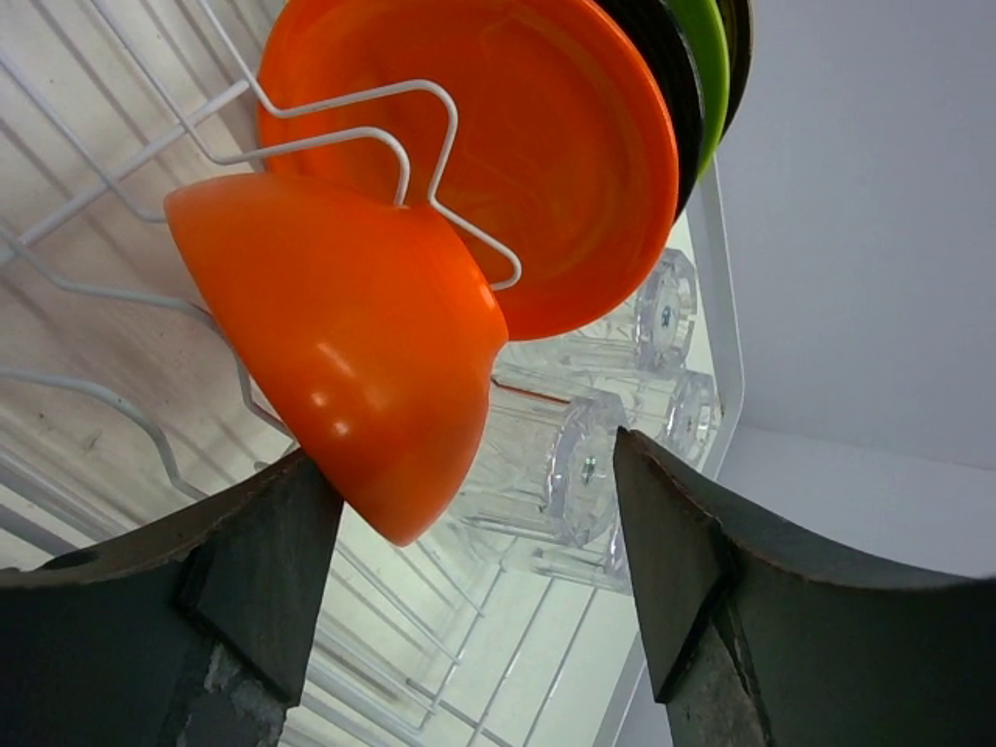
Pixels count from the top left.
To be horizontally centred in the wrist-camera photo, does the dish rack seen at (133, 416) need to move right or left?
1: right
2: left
1
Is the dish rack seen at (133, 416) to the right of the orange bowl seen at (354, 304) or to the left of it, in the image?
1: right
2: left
2
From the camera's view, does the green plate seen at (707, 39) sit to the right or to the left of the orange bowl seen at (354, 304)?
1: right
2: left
1
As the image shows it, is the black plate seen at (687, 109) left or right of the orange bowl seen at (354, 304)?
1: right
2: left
1
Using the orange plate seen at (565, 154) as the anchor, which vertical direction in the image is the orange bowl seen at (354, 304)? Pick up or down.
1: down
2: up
1
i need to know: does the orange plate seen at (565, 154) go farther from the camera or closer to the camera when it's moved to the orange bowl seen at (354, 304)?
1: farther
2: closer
2
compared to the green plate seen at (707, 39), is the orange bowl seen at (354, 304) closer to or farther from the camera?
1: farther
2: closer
2
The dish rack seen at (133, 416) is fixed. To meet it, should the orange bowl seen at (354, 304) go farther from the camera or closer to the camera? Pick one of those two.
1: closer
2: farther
2
